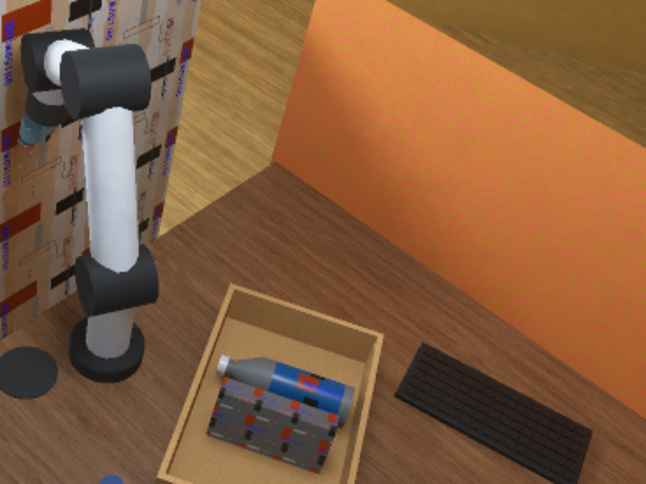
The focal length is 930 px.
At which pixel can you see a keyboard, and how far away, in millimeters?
(495, 416), 1537 millimeters

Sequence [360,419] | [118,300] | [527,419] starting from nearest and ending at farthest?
1. [118,300]
2. [360,419]
3. [527,419]

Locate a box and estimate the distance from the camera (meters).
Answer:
[272, 425], 1.348 meters

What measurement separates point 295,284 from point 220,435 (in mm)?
366

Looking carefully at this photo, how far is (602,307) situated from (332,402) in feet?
1.60

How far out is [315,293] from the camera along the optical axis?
164.8 centimetres

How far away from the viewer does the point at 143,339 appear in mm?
1437

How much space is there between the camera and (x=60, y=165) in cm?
174.9

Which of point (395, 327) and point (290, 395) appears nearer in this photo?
point (290, 395)

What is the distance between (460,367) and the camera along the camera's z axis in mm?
1592

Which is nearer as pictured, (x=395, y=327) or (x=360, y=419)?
(x=360, y=419)

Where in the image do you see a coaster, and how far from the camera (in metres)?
(25, 372), 1.372 metres

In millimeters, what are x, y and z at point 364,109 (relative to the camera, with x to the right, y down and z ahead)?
(72, -237, 1679)

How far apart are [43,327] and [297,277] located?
46.2 centimetres

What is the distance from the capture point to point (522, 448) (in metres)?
1.51

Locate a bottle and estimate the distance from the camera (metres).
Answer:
[292, 384], 1.413 metres

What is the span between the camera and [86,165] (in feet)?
4.03

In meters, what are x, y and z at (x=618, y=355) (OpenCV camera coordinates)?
(0.482, 0.186, 1.610)

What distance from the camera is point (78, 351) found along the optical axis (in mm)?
1387

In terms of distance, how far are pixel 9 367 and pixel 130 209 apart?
13.29 inches

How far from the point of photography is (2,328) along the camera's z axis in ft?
6.32
